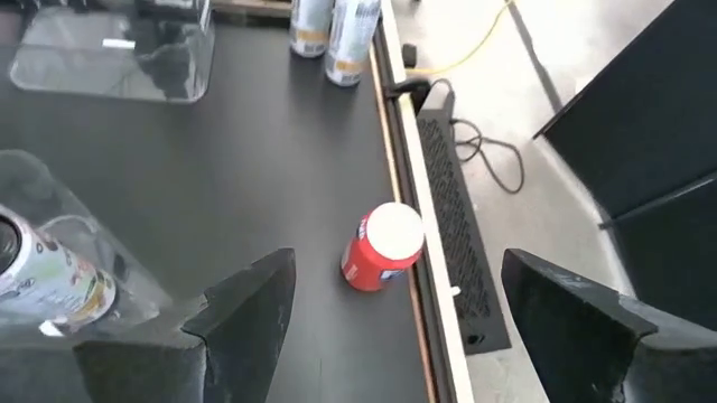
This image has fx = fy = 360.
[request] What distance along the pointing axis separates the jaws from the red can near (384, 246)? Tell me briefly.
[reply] Roughly 19.6 cm.
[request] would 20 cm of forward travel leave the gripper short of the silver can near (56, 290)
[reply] Nope.
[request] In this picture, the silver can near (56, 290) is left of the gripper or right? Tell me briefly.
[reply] Left, judging by the image.
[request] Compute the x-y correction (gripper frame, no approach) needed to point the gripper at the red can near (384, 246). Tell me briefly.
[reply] Move the gripper 0.9 cm right and 9.6 cm down.
